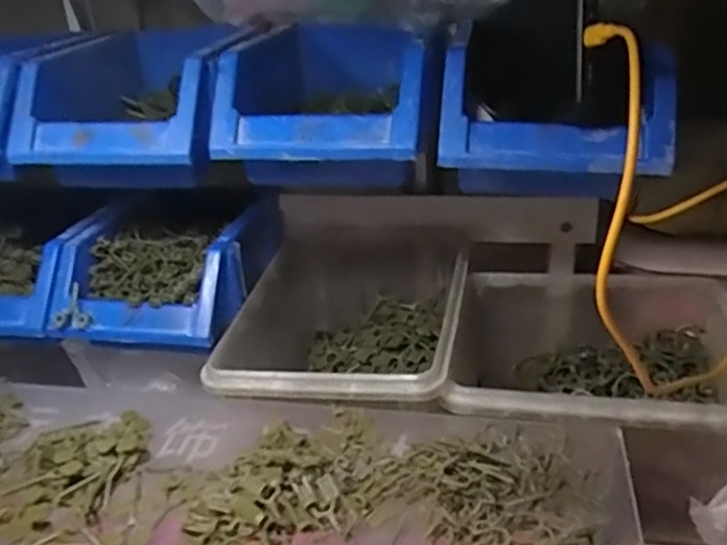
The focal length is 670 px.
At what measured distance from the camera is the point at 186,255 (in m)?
0.496

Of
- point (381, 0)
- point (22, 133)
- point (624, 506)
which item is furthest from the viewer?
point (381, 0)

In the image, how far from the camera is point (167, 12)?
768mm

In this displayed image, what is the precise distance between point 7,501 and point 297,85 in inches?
14.24

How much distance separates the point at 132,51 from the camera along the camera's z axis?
1.751ft

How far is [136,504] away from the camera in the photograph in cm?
35.4

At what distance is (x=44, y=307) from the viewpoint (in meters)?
0.470

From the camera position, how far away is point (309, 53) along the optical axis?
0.535 m

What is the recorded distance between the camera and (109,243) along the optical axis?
499 mm

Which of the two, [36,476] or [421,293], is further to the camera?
[421,293]

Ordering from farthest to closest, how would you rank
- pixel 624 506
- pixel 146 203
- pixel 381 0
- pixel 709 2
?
1. pixel 709 2
2. pixel 146 203
3. pixel 381 0
4. pixel 624 506

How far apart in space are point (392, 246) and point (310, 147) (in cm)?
21.9

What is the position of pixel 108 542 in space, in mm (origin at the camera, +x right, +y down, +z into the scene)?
(-128, 135, 335)

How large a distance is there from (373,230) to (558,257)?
6.19 inches

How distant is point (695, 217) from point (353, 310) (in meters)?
0.286

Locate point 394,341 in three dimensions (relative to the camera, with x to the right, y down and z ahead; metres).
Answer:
(0.026, 0.058, 0.562)

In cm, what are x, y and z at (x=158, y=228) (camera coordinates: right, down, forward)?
(-16.7, -3.6, 54.6)

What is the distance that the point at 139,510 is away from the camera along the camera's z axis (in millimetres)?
351

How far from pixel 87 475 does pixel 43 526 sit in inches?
1.24

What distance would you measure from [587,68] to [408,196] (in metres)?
0.256

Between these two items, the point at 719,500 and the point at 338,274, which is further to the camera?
the point at 338,274

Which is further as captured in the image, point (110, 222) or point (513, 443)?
point (110, 222)

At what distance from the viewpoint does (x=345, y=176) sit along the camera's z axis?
16.92 inches
